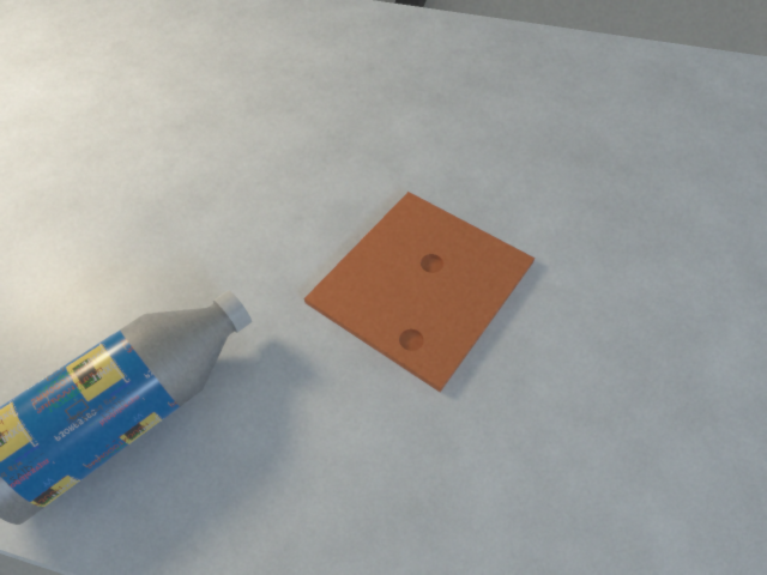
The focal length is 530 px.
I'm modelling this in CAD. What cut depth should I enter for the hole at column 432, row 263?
0.5 centimeters.
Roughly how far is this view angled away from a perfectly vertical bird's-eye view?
34°.
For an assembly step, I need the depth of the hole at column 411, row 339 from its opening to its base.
0.5 centimeters.
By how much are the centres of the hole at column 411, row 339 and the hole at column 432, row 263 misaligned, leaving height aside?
7.7 centimeters.
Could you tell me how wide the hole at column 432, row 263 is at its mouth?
2.0 centimeters.
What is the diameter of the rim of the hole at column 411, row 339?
1.9 centimeters.
